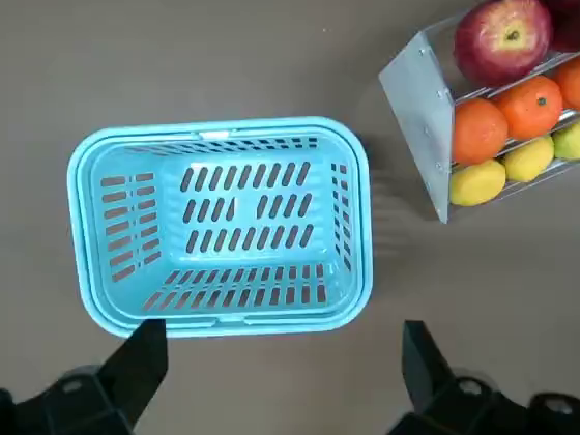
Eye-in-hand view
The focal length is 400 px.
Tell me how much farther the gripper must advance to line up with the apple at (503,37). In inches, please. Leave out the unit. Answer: 8.0
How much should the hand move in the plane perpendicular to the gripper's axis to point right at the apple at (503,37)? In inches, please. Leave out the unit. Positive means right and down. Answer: (+6.7, -6.3)
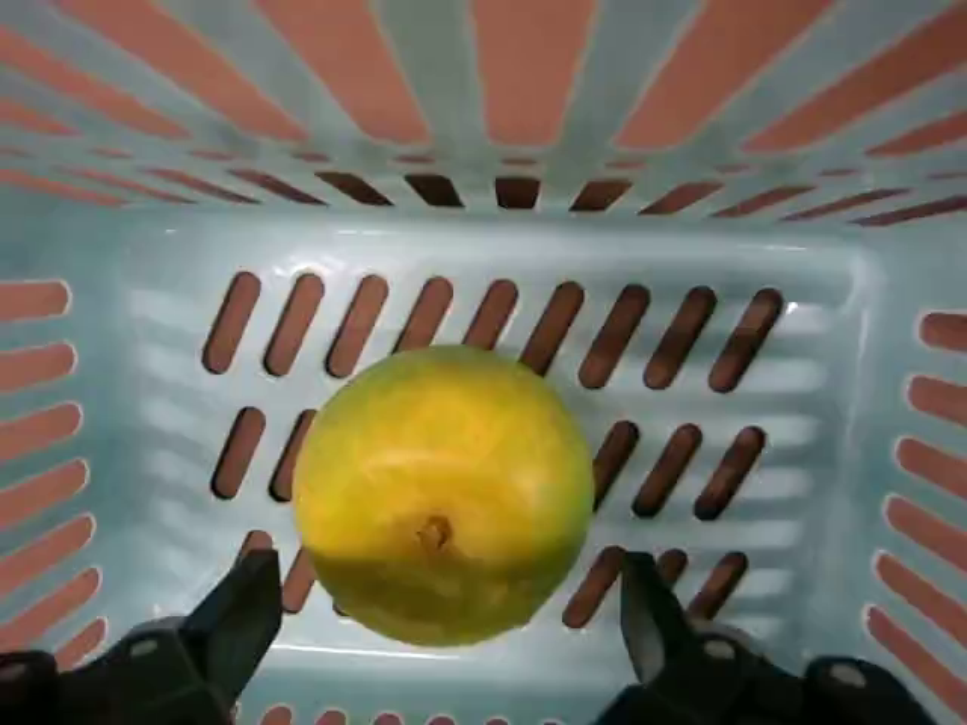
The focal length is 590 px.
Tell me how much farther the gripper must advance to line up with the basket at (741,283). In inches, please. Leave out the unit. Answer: 1.9
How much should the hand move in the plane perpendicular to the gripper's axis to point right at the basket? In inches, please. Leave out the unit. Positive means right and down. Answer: (+3.6, -2.9)
